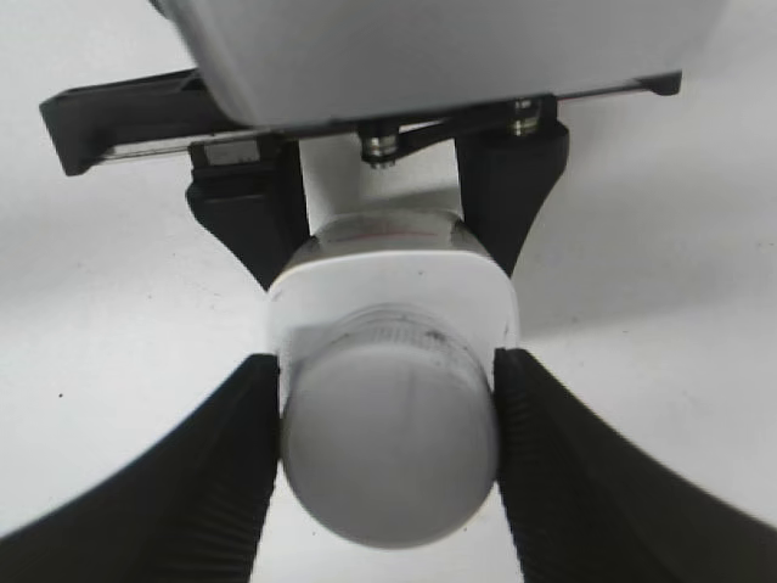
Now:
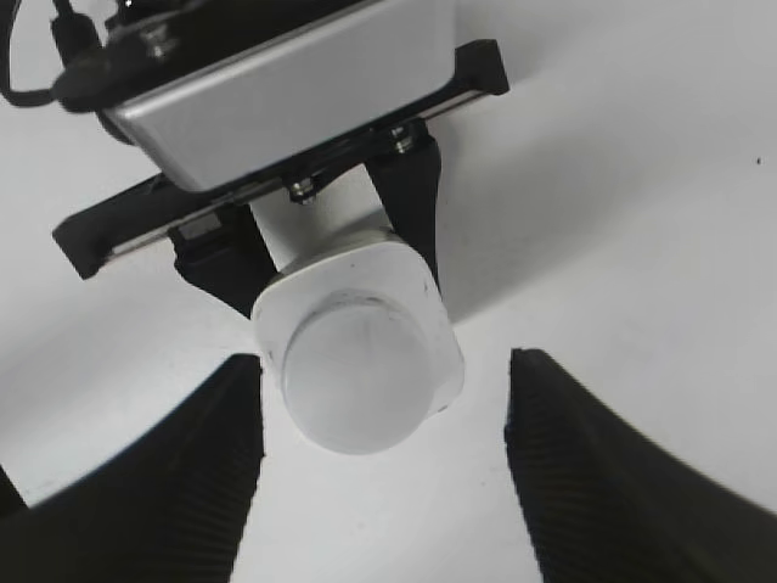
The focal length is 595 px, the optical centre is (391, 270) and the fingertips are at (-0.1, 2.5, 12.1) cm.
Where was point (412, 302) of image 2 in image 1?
[485, 347]
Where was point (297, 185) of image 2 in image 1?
[376, 141]
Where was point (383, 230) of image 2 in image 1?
[453, 220]
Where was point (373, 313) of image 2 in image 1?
[431, 364]
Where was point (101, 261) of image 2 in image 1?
[96, 158]
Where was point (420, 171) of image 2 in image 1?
[535, 166]
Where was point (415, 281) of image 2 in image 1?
[496, 320]
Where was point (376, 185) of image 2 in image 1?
[459, 155]
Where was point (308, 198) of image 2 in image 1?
[384, 162]
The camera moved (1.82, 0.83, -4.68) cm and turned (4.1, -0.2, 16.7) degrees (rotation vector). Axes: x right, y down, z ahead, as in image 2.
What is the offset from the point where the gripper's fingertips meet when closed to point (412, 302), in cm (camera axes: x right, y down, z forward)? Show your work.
Match in image 1: (485, 347)
Lens distortion: small
With the camera's turn undone = (485, 347) rotated by (-4.1, 0.2, -16.7) degrees = (513, 359)
Disparity in x = 513 - 412 = 101 px
Pixels from centre = 513 - 391 = 122 px
Depth = (focal length * move right - pixels from centre * move ahead) / disparity = (595 * 1.82 - 122 * (-4.68)) / 101 = (1082.9 - (-570.96)) / 101 = 1653.86 / 101 = 16.4 cm
Right of the camera = (x - centre x) * depth / focal length = (412 - 391) * 16.4 / 595 = 0.6 cm
Down from the camera = (y - centre y) * depth / focal length = (302 - 270) * 16.4 / 595 = 0.9 cm
Offset = (right, down, depth) - fingertips = (0.6, 0.9, 16.4) - (-0.1, 2.5, 12.1) = (0.7, -1.6, 4.3) cm
Is that point where the fingertips would close? no
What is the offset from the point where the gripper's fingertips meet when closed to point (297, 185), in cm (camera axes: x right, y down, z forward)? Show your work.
Match in image 1: (376, 141)
Lens distortion: small
With the camera's turn undone = (376, 141) rotated by (-4.1, 0.2, -16.7) degrees = (348, 194)
Disparity in x = 348 - 297 = 51 px
Pixels from centre = 348 - 391 = -43 px
Depth = (focal length * move right - pixels from centre * move ahead) / disparity = (595 * 1.82 - (-43) * (-4.68)) / 51 = (1082.9 - 201.24) / 51 = 881.66 / 51 = 17.3 cm
Right of the camera = (x - centre x) * depth / focal length = (297 - 391) * 17.3 / 595 = -2.7 cm
Down from the camera = (y - centre y) * depth / focal length = (185 - 270) * 17.3 / 595 = -2.5 cm
Offset = (right, down, depth) - fingertips = (-2.7, -2.5, 17.3) - (-0.1, 2.5, 12.1) = (-2.6, -5.0, 5.2) cm
Is that point where the fingertips would close? no
